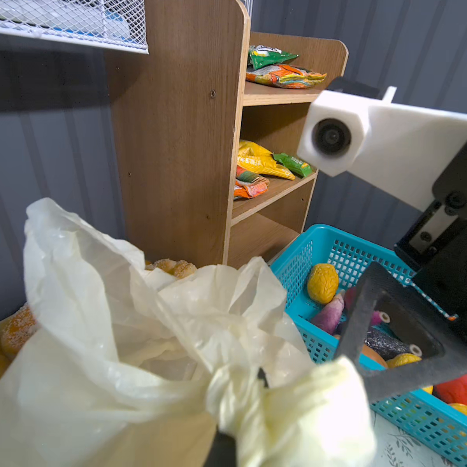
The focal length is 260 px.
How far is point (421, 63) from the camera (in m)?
0.502
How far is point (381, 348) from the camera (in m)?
0.398
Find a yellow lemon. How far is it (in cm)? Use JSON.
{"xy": [323, 281], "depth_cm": 48.5}
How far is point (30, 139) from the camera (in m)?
0.350
